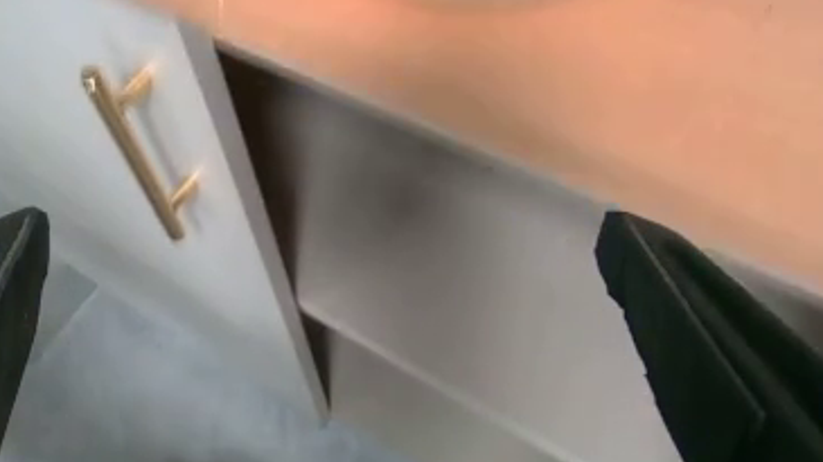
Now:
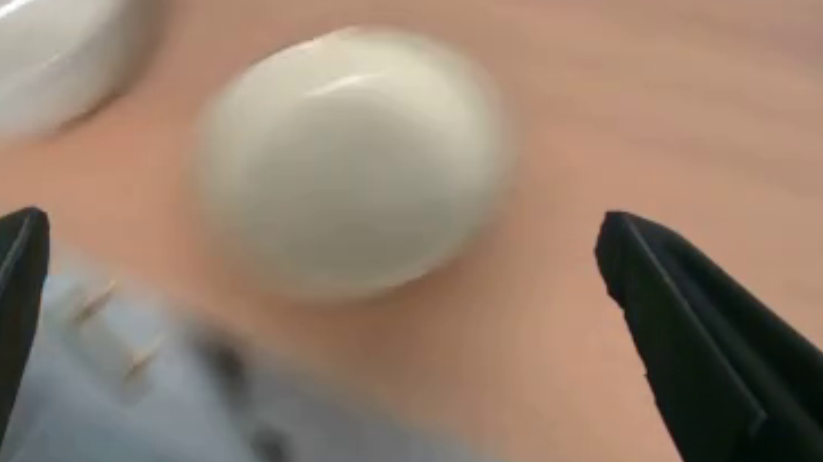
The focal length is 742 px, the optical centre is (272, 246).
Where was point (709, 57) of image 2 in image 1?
out of view
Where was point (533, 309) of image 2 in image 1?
[756, 24]
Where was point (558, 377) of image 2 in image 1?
[799, 106]
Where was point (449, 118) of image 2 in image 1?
out of view
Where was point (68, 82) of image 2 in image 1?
out of view
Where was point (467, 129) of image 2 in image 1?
out of view
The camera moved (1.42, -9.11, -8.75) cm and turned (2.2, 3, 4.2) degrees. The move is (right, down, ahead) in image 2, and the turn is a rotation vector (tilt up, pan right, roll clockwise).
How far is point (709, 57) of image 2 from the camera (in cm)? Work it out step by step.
Match in image 1: out of view, so can't triangulate
Estimated depth ≈ 36.1 cm
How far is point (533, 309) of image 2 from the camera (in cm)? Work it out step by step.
Match in image 1: (756, 24)
Lens distortion: small
Without the rotation = (756, 24) rotated by (-2.2, -3, -4.2) degrees = (682, 29)
Disparity in y = 29 - 309 = -280 px
Pixels from centre = 29 - 246 = -217 px
Depth = (focal length · move down - pixels from centre · move ahead) / disparity = (742 · (-9.11) - (-217) · (-8.75)) / (-280) = (-6759.62 - 1898.75) / (-280) = -8658.37 / (-280) = 30.9 cm
